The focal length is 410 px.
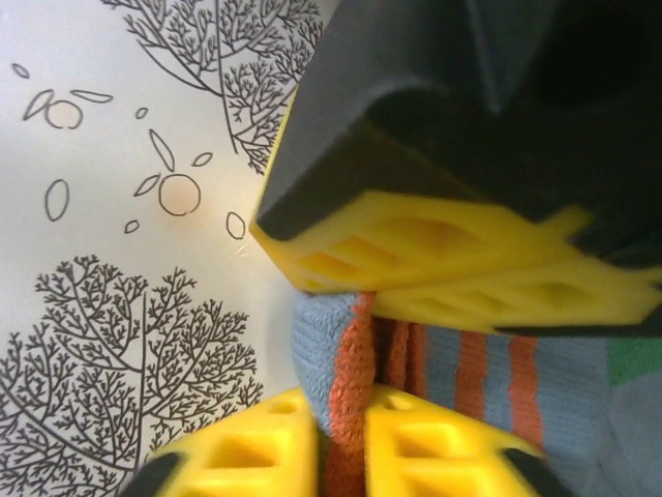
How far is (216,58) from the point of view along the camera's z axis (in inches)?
3.61

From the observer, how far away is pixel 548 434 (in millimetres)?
123

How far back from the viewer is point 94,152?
8.0 centimetres

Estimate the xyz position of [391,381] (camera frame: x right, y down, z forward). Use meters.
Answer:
(0.013, 0.031, 0.094)

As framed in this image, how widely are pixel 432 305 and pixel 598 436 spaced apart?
0.106 m

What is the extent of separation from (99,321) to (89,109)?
0.042m

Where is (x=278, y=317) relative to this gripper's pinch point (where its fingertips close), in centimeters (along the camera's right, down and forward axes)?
(-1.5, -1.9, 0.5)

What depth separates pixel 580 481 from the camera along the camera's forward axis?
0.127m

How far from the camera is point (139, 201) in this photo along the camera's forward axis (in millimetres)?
84

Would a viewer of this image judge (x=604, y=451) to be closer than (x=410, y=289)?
No

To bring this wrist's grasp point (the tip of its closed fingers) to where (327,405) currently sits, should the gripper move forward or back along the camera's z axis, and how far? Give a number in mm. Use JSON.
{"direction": "back", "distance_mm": 19}

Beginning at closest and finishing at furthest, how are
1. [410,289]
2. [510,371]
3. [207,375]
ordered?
1. [410,289]
2. [207,375]
3. [510,371]

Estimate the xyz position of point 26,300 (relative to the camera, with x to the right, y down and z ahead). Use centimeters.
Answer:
(-5.8, 1.0, 7.5)

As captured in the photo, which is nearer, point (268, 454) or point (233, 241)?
point (268, 454)

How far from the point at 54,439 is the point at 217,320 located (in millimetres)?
37

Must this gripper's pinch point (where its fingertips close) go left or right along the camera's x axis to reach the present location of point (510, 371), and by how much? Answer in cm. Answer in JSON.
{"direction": "right", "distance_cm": 5.1}

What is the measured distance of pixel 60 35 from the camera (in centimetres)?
7.8

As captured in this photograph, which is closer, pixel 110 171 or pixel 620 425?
pixel 110 171

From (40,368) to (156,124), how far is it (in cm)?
5.3

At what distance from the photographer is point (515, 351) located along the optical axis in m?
0.119

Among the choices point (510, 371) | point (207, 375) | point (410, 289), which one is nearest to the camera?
point (410, 289)

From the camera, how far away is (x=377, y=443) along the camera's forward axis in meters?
0.065

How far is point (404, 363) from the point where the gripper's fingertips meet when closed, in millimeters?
18

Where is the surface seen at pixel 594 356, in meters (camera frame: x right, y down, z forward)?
(0.084, 0.035, 0.130)

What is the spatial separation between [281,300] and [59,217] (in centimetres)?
4.9

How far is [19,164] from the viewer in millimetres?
75

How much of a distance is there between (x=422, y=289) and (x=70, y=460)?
7.5 centimetres
